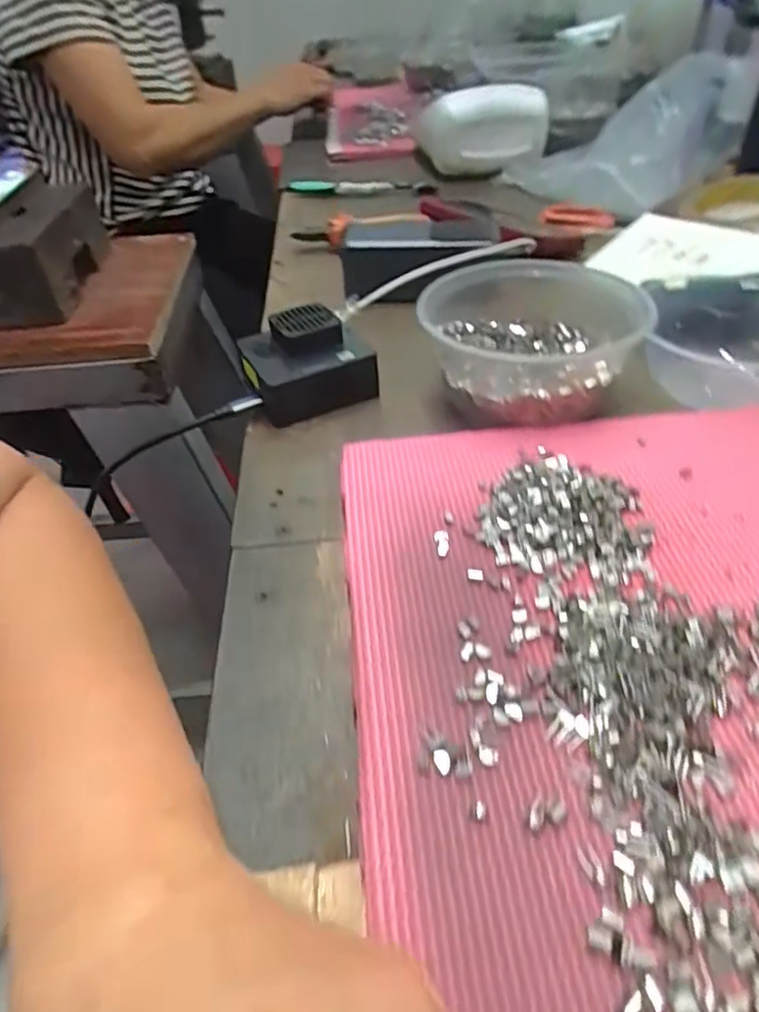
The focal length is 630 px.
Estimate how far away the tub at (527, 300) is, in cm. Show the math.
Opposite edges: (420, 326), (656, 311)
Real span: about 15.1 cm
Span in pixels = sqrt((656 - 420)^2 + (326 - 311)^2) = 236 px
Distance = focal length * real span / span in pixels = 630 * 15.1 / 236 = 40.3 cm
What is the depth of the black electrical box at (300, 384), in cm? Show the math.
Opposite edges: (244, 371), (379, 371)
Real span: about 9.2 cm
Span in pixels = 379 - 244 = 135 px
Distance = focal length * real span / span in pixels = 630 * 9.2 / 135 = 42.9 cm
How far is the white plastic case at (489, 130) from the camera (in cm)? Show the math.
Opposite edges: (417, 144), (549, 117)
Real span: about 17.1 cm
Span in pixels = sqrt((549 - 417)^2 + (144 - 117)^2) = 135 px
Distance = focal length * real span / span in pixels = 630 * 17.1 / 135 = 79.8 cm
